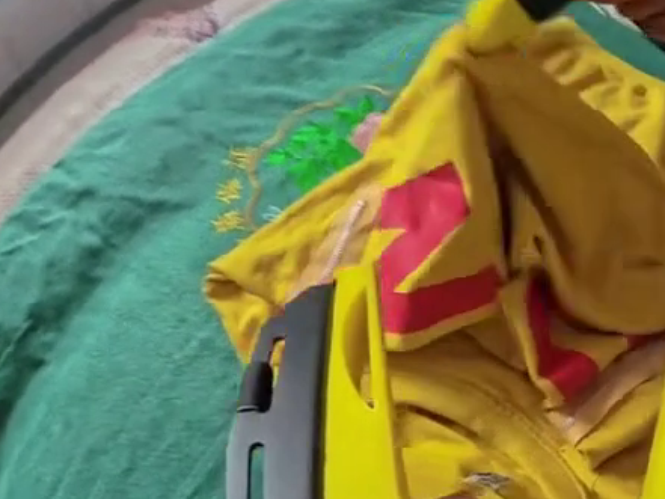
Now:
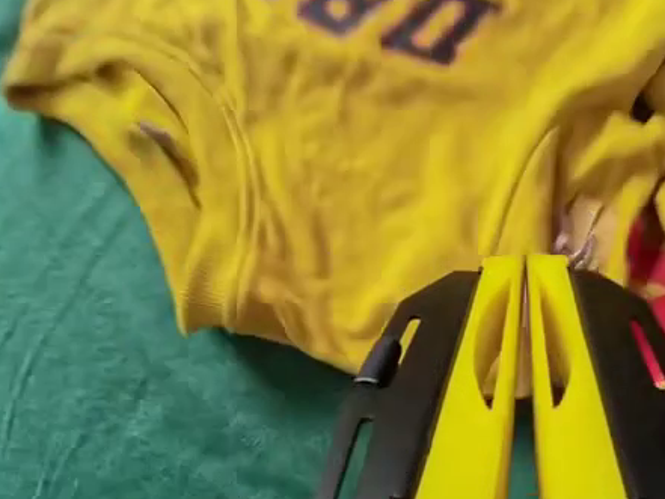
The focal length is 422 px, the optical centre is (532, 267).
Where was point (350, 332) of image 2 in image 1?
out of view
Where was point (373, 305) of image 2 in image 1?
out of view
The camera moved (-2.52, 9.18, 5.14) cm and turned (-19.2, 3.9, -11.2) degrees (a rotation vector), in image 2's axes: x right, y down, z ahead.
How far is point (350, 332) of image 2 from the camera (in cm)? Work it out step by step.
Same point in image 1: out of view, so can't triangulate
Estimated depth ≈ 27.0 cm
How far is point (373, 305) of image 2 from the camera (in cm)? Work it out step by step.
Same point in image 1: out of view, so can't triangulate
Estimated depth ≈ 27.5 cm
